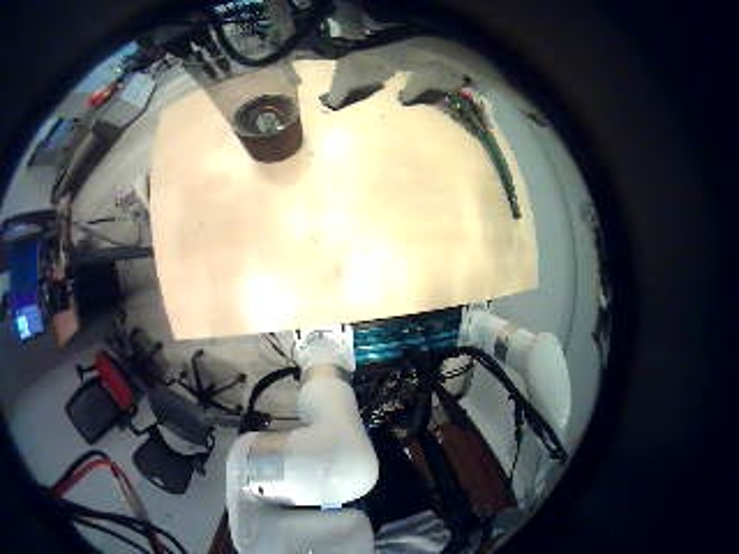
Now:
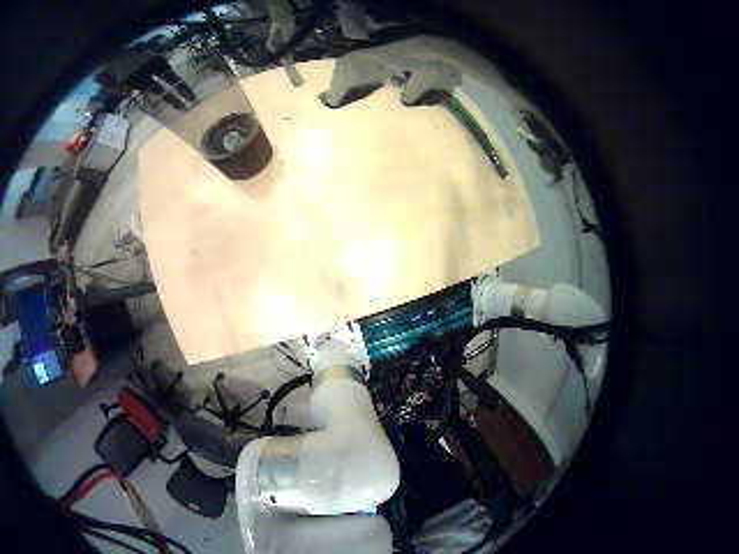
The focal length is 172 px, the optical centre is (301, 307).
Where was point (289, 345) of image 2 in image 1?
[278, 335]
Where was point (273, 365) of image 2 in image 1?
[255, 351]
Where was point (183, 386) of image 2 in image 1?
[161, 358]
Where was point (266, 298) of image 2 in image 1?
[267, 286]
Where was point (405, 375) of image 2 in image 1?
[383, 381]
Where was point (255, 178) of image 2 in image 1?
[279, 163]
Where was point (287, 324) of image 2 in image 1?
[283, 316]
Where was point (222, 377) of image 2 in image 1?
[202, 354]
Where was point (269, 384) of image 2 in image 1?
[247, 368]
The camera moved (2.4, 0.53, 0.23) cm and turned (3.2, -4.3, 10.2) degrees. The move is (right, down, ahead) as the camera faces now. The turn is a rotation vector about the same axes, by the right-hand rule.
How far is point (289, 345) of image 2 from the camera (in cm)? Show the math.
Same point in image 1: (278, 335)
Lens distortion: small
Corrected for the turn = (278, 335) rotated by (-3.2, 4.3, -10.2) degrees = (297, 347)
Parallax in x = 297 - 289 = 8 px, too small to triangulate
Depth by eye ~ 119.8 cm
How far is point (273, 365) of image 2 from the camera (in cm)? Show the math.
Same point in image 1: (255, 351)
Lens distortion: small
Corrected for the turn = (255, 351) rotated by (-3.2, 4.3, -10.2) degrees = (277, 367)
Parallax in x = 277 - 273 = 4 px, too small to triangulate
Depth by eye ~ 123.2 cm
